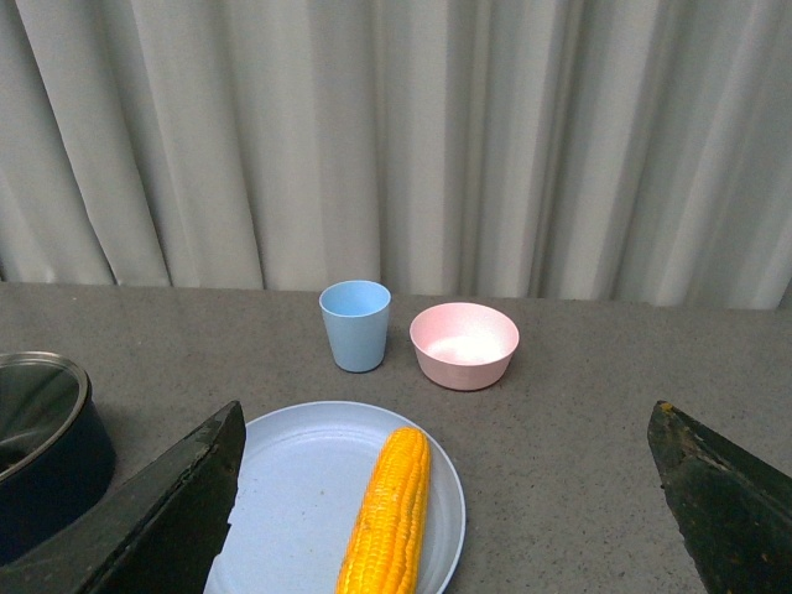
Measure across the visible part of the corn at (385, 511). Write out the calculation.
True span ~ 4.8 cm
Edge pixels: (360, 507), (426, 518)
Span in the image = sqrt((426 - 360)**2 + (518 - 507)**2) = 67 px
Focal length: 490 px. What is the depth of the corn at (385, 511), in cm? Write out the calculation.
Depth = focal length * true span / span in the image = 490 * 4.8 / 67 = 35.1 cm
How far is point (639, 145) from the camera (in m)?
0.602
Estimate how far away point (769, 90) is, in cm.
56.4
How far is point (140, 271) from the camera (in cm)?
72.6
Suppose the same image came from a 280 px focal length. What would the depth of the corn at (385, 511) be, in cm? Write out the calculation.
Depth = focal length * true span / span in the image = 280 * 4.8 / 67 = 20.1 cm
